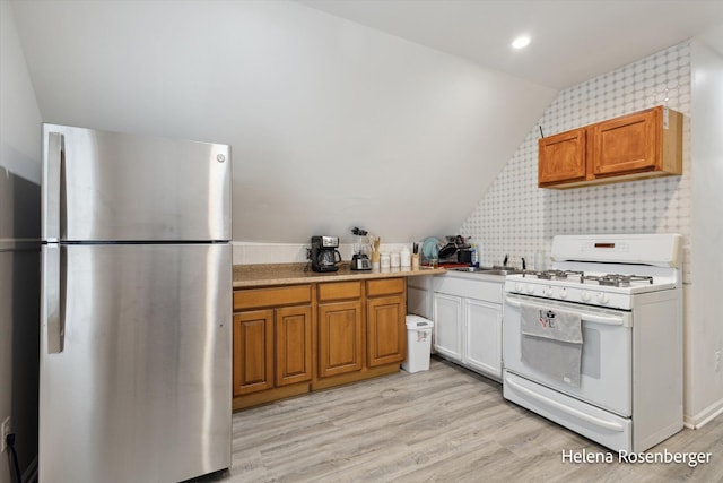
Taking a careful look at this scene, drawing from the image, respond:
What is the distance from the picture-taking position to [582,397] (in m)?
2.14

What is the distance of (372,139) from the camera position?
9.57 feet

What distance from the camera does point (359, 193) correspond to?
331 centimetres

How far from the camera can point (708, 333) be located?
8.02ft

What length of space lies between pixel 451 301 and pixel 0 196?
3.16m

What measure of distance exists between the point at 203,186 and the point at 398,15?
151 centimetres

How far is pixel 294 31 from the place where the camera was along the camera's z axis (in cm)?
211

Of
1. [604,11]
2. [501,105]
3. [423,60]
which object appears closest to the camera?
[604,11]

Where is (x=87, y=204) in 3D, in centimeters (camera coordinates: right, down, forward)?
(-118, -16, 152)

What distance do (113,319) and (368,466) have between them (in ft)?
4.86

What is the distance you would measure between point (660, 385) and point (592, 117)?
2059 mm

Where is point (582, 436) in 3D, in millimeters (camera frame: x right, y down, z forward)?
(1370, 1206, 2182)

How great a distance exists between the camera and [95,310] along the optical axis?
5.02 ft

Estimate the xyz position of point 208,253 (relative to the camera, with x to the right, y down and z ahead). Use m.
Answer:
(-0.76, 0.06, 1.74)

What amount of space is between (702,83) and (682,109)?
259 mm

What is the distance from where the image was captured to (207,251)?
5.70ft

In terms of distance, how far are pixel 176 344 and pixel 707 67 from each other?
3.79m

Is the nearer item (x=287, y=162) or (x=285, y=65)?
(x=285, y=65)

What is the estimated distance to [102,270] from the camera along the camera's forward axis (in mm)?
1540

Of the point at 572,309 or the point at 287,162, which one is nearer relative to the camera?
the point at 572,309

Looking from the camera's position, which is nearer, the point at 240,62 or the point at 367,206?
the point at 240,62

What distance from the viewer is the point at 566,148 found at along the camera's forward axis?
273 centimetres

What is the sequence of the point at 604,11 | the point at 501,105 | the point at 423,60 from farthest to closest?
the point at 501,105
the point at 423,60
the point at 604,11
